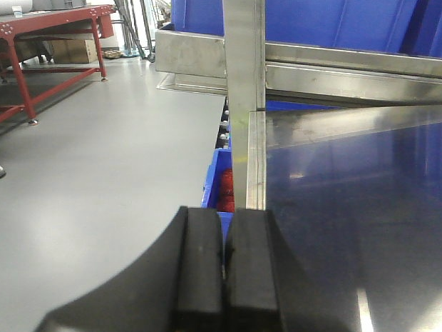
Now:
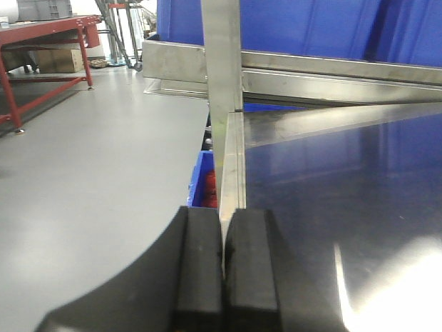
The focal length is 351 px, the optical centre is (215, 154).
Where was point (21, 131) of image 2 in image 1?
[34, 121]
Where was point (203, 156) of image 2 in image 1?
[219, 154]
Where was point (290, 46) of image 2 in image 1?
[318, 37]
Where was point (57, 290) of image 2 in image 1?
[66, 288]
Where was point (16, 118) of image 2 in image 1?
[30, 108]
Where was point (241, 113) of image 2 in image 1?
[263, 113]
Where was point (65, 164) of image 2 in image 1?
[77, 157]
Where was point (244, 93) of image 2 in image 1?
[267, 89]
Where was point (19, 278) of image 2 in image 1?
[28, 274]
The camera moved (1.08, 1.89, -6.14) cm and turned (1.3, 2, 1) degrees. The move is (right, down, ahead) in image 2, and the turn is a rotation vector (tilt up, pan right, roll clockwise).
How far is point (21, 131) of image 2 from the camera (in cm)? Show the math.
Same point in image 1: (34, 121)
Lens distortion: small
Without the rotation = (34, 121) rotated by (-1.3, -2, -1) degrees = (18, 132)
Disparity in x = 18 - 21 = -3 px, too small to triangulate
Depth by eye ≈ 261.6 cm
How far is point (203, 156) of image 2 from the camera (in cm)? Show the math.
Same point in image 1: (219, 154)
Lens distortion: small
Without the rotation = (219, 154) rotated by (-1.3, -2, -1) degrees = (207, 162)
Disparity in y = 162 - 156 = 6 px, too small to triangulate
Depth by eye ≈ 105.7 cm
